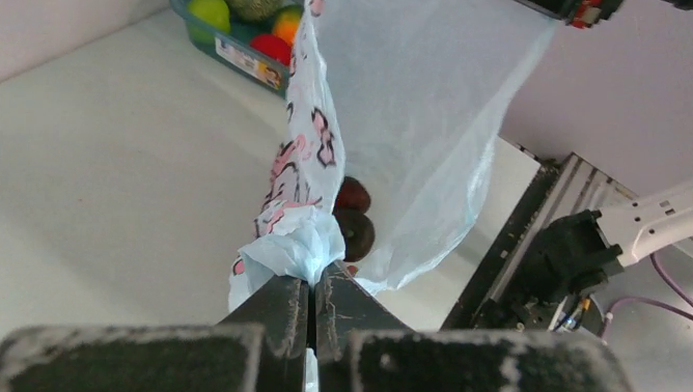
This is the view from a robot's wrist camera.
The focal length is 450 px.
From the camera's point of view, is pixel (544, 272) or pixel (248, 15) farther away?
=> Pixel (248, 15)
Tell me the distance from the viewpoint to pixel (353, 287).
=> Approx. 9.9 cm
Tell me the distance from the viewpoint to pixel (649, 109).
=> Approx. 72.5 cm
So how far away from us is pixel (496, 197) in this picture?
=> Approx. 74.0 cm
Pixel (96, 54) from pixel (353, 287), distance?
=> Approx. 76.6 cm
Less than 100 cm from the camera: is that where pixel (636, 385) is?
=> Yes
I need the actual distance from pixel (636, 385) to pixel (544, 272), not the on-screen one.
=> Approx. 19.0 cm
